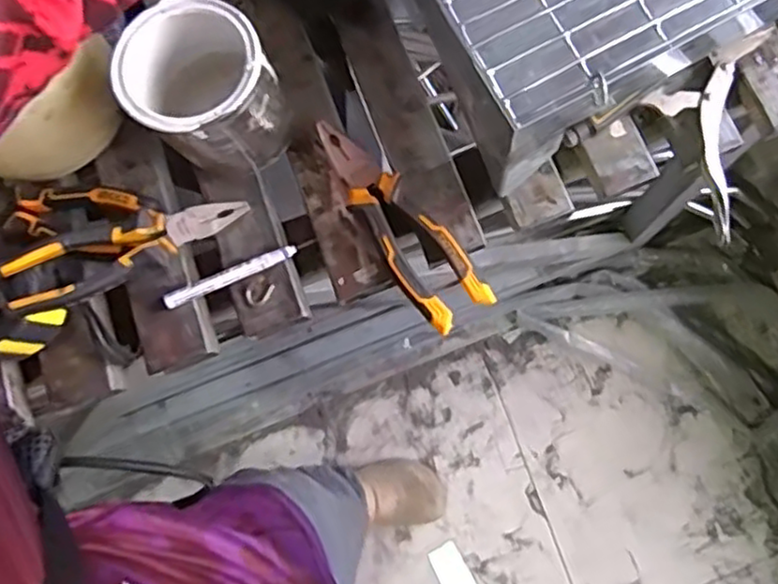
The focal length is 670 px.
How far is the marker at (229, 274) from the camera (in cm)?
52.7
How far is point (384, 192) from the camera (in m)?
0.521
